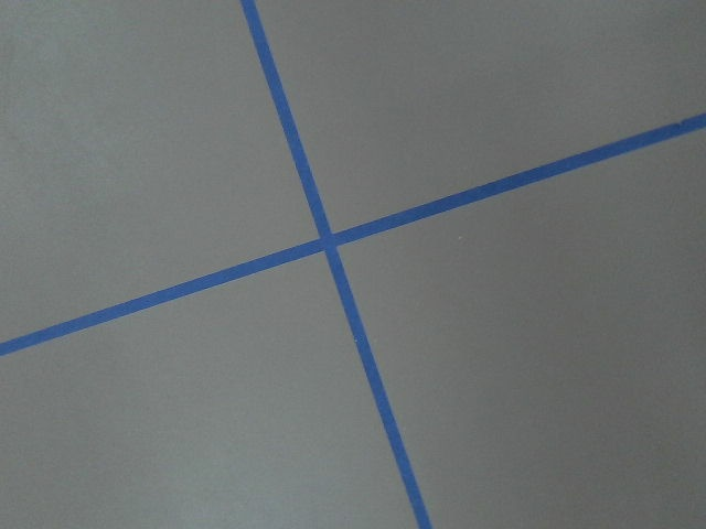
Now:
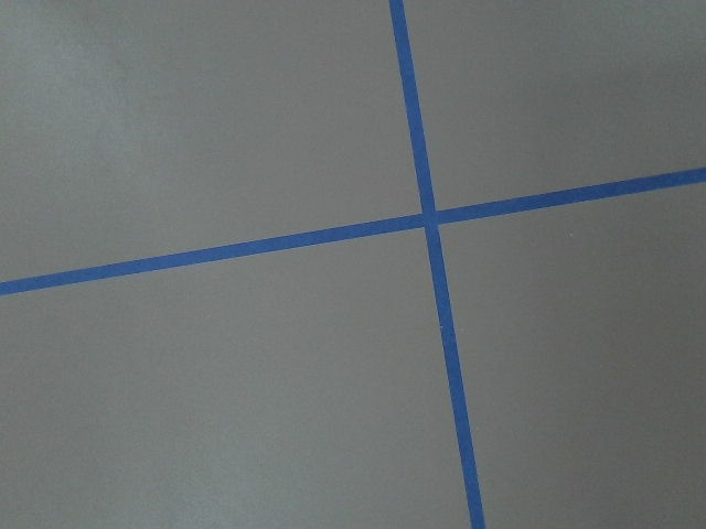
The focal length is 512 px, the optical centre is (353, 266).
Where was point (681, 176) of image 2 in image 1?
[555, 166]
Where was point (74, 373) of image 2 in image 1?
[22, 437]
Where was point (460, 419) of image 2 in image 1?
[386, 424]
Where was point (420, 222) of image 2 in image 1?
[319, 246]
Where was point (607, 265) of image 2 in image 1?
[498, 260]
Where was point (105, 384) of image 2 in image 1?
[53, 443]
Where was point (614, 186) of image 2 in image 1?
[494, 185]
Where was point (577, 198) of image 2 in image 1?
[461, 202]
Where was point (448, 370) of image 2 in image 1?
[368, 381]
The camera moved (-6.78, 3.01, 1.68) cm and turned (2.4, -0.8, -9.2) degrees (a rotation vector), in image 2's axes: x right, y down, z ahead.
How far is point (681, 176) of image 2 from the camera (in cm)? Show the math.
Same point in image 1: (555, 166)
Lens distortion: small
With the camera's turn undone = (555, 166) rotated by (-2.4, 0.8, 9.2) degrees = (574, 222)
Shift in x = 574 − 681 = -107 px
Pixels from centre = 574 − 353 = 221 px
Depth = (focal length × move right − pixels from centre × move ahead) ÷ shift = (512 × (-6.78) − 221 × 1.68) ÷ (-107) = (-3471.36 − 371.28) ÷ (-107) = -3842.64 ÷ (-107) = 35.9 cm
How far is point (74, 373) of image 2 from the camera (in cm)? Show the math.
Same point in image 1: (22, 437)
Lens distortion: small
With the camera's turn undone = (22, 437) rotated by (-2.4, 0.8, 9.2) degrees = (3, 404)
Shift in x = 3 − 74 = -71 px
Pixels from centre = 3 − 353 = -350 px
Depth = (focal length × move right − pixels from centre × move ahead) ÷ shift = (512 × (-6.78) − (-350) × 1.68) ÷ (-71) = (-3471.36 − (-588)) ÷ (-71) = -2883.36 ÷ (-71) = 40.6 cm
